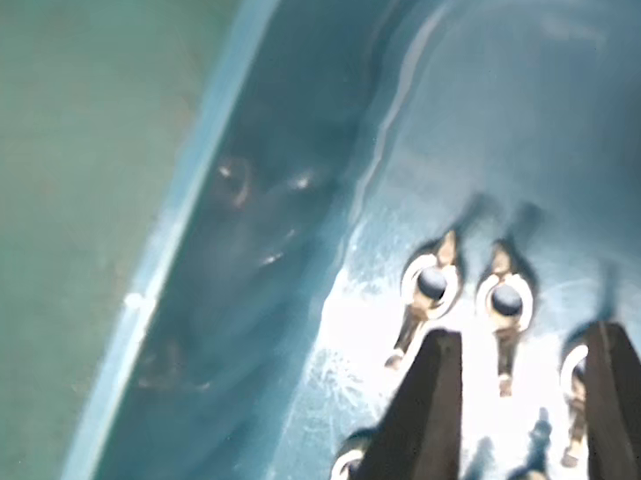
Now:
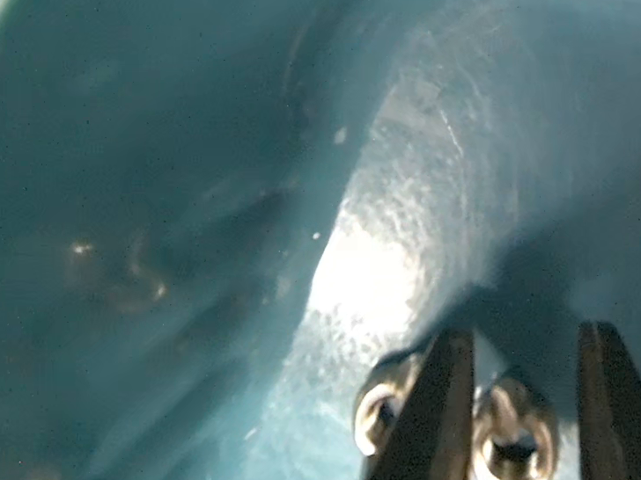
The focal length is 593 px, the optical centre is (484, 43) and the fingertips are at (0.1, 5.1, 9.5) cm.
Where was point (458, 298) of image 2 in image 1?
[469, 201]
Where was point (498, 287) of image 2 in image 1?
[496, 194]
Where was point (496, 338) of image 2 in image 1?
[492, 221]
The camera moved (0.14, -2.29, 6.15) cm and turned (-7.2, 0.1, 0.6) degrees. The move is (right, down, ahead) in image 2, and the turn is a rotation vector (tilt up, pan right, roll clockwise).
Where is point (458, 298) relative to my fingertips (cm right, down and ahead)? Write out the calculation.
Same point in image 1: (469, 201)
Lens distortion: small
Corrected for the turn = (469, 201) rotated by (7.2, -0.1, -0.6) degrees = (470, 124)
Disparity in y = 124 − 298 = -174 px
Pixels from centre = 124 − 43 = 81 px
Depth = (focal length × move down − pixels from centre × move ahead) ÷ disparity = (593 × (-2.29) − 81 × 6.15) ÷ (-174) = (-1357.97 − 498.15) ÷ (-174) = -1856.12 ÷ (-174) = 10.7 cm
Right of the camera ≈ -0.5 cm
Down from the camera ≈ 4.3 cm
From the fingertips = (right, down, depth) − fingertips = (-0.5, 4.3, 10.7) − (0.1, 5.1, 9.5) = (-0.6, -0.8, 1.2) cm
Is that point where the fingertips would close? maybe
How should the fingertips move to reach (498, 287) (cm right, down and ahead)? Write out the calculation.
Same point in image 1: (496, 194)
Lens distortion: small
Corrected for the turn = (496, 194) rotated by (7.2, -0.1, -0.6) degrees = (496, 117)
Disparity in y = 117 − 287 = -170 px
Pixels from centre = 117 − 43 = 74 px
Depth = (focal length × move down − pixels from centre × move ahead) ÷ disparity = (593 × (-2.29) − 74 × 6.15) ÷ (-170) = (-1357.97 − 455.1) ÷ (-170) = -1813.07 ÷ (-170) = 10.7 cm
Right of the camera ≈ 0.3 cm
Down from the camera ≈ 4.1 cm
From the fingertips = (right, down, depth) − fingertips = (0.3, 4.1, 10.7) − (0.1, 5.1, 9.5) = (0.2, -1.0, 1.2) cm
Is that point where the fingertips would close? maybe
